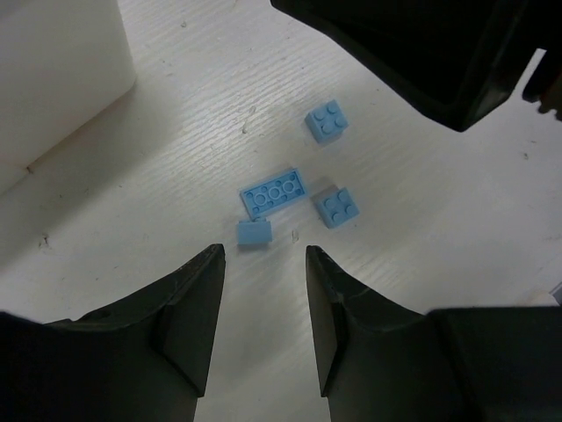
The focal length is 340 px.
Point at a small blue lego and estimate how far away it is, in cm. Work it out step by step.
Position in the image: (264, 198)
Edges: (245, 206), (302, 182)
Apparent size = √((302 − 245)² + (206 − 182)²) = 62 px
Real size ≈ 3.2 cm
Distance = focal length × real size ÷ apparent size = 340 × 3.2 ÷ 62 = 17.5 cm
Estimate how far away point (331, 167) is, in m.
0.18
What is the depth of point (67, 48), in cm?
11.2
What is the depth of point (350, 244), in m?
0.18
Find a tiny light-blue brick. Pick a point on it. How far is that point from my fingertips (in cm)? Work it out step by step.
Where the fingertips would meet: pixel (269, 253), depth ≈ 14.9 cm
Tiny light-blue brick: pixel (327, 122), depth ≈ 17.7 cm
Ahead = object depth − fingertip depth = 17.7 − 14.9 = 2.8 cm
Right of the fingertips ≈ 2.9 cm
Down from the fingertips ≈ -6.4 cm
Total distance = √(ahead² + right² + down²) = √(2.8² + 2.9² + (-6.4)²) = 7.6 cm
